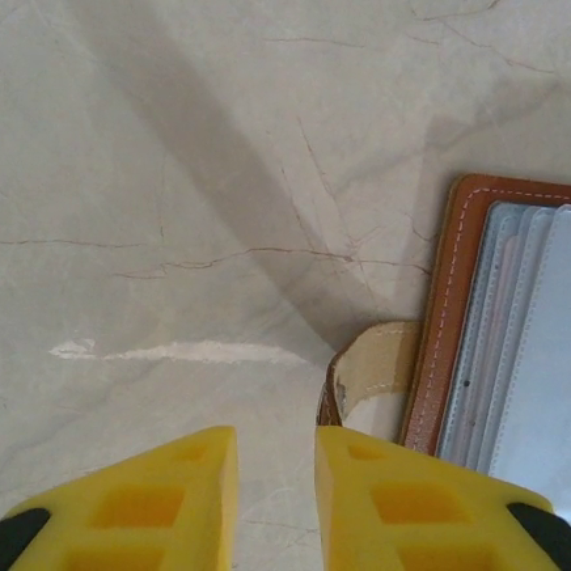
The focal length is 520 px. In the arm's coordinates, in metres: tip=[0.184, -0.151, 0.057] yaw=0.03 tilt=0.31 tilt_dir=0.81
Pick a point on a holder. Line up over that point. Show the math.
Holder: at (567, 362)
Where the gripper would land: (236, 355)
Offset right in the picture ≈ 0.089 m
Offset up in the picture ≈ -0.005 m
Picture right, in the arm's axes = (cos(yaw), sin(yaw)) = (cos(0.03), sin(0.03)) = (1.000, 0.030)
Picture up, in the arm's axes = (-sin(yaw), cos(yaw)) = (-0.030, 1.000)
Move = offset right × picture right + offset up × picture up = 0.089 × (1.000, 0.030) + (-0.005) × (-0.030, 1.000) = (0.089, -0.002) m
Goal = tip + move = (0.184, -0.151) + (0.089, -0.002) = (0.273, -0.153) m
Distance to move = √(0.089² + (-0.002)²) = 0.089 m
Lined up already (within 0.02 m)? 0.089 ≥ 0.02, so no
